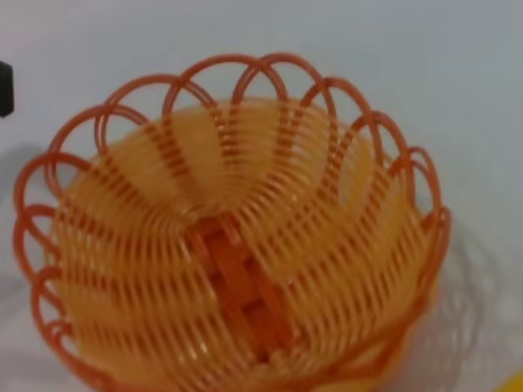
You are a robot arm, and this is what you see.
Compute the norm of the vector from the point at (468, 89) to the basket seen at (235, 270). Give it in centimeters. 13.4
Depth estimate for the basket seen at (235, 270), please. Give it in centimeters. 29.1
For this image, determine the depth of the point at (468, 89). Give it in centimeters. 36.0
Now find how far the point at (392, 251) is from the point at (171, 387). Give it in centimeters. 7.4
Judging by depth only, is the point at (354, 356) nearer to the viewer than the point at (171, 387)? yes
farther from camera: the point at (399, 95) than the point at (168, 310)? yes
